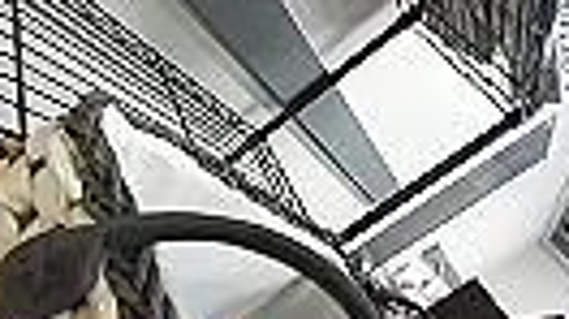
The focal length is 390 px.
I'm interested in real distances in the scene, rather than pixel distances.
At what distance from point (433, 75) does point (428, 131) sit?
284mm

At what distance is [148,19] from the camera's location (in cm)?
67.7

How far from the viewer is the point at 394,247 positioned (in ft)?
7.521

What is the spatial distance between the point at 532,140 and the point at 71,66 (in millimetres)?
2046

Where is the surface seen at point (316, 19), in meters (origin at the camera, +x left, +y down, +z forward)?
(-0.068, -0.293, 0.825)

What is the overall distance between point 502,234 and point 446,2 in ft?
10.700

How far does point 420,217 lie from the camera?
83.17 inches

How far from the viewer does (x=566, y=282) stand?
401.9 centimetres

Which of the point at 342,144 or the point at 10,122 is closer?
the point at 10,122

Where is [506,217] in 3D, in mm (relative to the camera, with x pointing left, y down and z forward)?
(-1729, 454, 2951)

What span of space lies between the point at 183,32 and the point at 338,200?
93.9 centimetres

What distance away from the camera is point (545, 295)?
3993 millimetres

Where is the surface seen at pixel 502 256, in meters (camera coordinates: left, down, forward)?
(-2.379, 1.060, 4.119)

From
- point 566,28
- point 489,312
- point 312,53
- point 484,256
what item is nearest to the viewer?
point 566,28

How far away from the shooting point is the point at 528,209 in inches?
119.73

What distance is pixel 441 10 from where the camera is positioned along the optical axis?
0.707m

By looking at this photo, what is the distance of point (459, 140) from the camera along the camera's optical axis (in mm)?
1496

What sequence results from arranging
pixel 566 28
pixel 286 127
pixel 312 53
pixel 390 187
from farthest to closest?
pixel 390 187, pixel 286 127, pixel 312 53, pixel 566 28

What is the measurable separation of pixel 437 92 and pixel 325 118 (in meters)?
0.424

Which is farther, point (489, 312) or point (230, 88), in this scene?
point (489, 312)

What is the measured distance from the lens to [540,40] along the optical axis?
48.6 centimetres

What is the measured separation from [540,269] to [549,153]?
266.9 cm

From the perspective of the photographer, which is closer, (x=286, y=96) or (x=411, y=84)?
(x=286, y=96)
